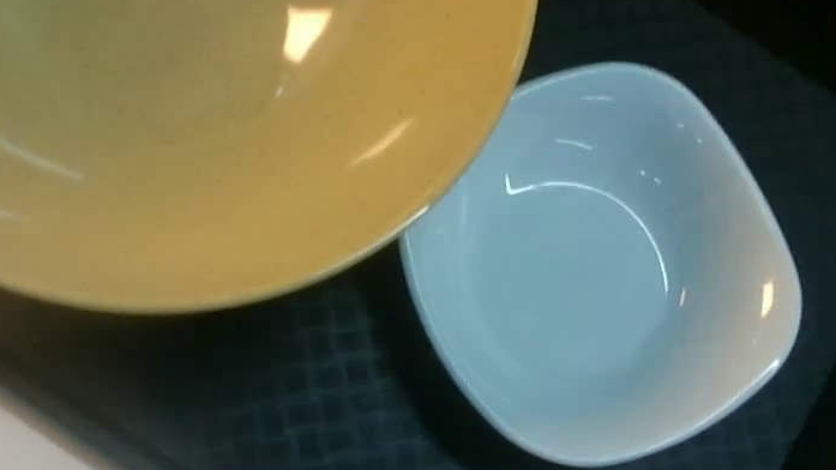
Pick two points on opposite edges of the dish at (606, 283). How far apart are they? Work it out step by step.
Physical size: about 13.0 cm
Opposite edges: (444, 362), (750, 173)
Apparent size = sqrt((750 - 444)^2 + (362 - 173)^2) = 360 px
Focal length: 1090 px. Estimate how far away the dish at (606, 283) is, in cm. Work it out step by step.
Depth = focal length * physical size / apparent size = 1090 * 13.0 / 360 = 39.4 cm
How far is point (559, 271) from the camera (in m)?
0.391
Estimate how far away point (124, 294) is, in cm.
28.0
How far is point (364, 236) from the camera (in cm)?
30.4
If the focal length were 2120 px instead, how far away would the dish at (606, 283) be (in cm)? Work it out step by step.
Depth = focal length * physical size / apparent size = 2120 * 13.0 / 360 = 76.6 cm
